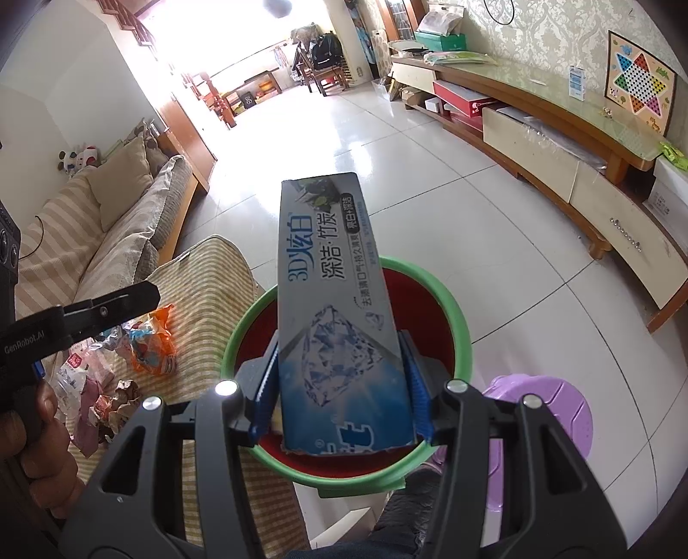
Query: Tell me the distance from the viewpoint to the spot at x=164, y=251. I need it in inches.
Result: 40.9
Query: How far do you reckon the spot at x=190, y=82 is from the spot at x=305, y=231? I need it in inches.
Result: 130.3
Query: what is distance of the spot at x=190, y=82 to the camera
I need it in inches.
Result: 80.9
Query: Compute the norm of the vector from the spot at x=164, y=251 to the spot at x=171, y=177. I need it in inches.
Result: 20.7
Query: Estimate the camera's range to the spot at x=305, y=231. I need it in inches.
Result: 5.2
